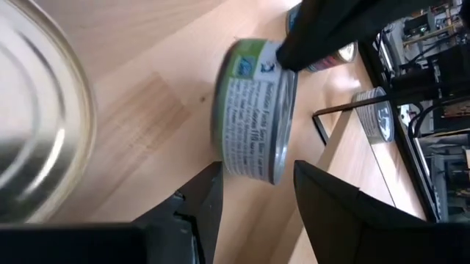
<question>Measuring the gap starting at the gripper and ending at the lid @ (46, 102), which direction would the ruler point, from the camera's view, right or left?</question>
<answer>left</answer>
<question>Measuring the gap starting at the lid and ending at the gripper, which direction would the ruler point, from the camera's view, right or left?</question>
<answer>right</answer>
